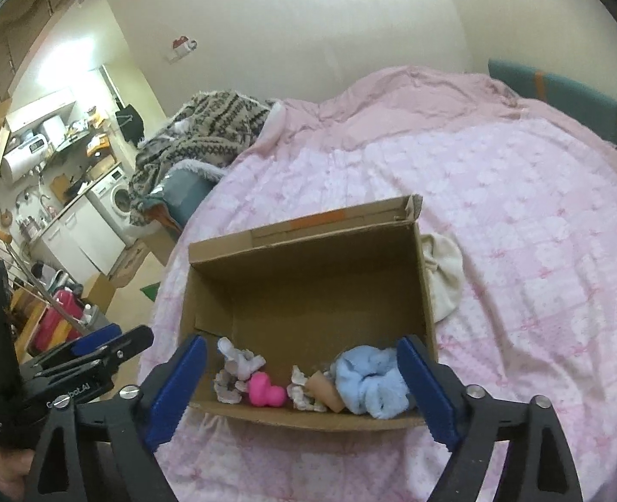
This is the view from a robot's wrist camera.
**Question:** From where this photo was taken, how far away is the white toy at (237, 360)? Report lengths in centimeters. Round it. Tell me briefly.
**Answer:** The depth is 31 centimetres.

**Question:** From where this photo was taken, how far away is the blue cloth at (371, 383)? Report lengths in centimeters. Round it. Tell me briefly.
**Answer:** The depth is 23 centimetres.

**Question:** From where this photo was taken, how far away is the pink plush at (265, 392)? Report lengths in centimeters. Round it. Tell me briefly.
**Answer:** The depth is 28 centimetres.

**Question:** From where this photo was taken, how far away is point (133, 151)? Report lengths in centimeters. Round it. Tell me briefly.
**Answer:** The depth is 258 centimetres.

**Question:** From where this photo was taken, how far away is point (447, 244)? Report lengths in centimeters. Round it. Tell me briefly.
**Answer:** The depth is 34 centimetres.

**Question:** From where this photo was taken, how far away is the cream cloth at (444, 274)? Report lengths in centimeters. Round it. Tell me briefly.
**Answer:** The depth is 33 centimetres.

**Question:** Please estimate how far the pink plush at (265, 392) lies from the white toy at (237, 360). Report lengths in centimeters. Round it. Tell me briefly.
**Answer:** 5 centimetres or so.

